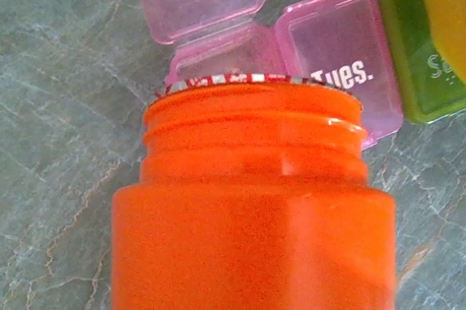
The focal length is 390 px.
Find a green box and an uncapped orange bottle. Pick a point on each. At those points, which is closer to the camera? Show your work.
Green box: at (425, 66), depth: about 10.1 cm
Uncapped orange bottle: at (252, 263), depth: about 5.3 cm
Compare the depths: 5.3 < 10.1
Closer: uncapped orange bottle
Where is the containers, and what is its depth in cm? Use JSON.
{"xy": [331, 61], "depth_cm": 9.9}
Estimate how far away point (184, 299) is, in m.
0.055
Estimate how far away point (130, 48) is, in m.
0.109
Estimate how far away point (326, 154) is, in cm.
6.2
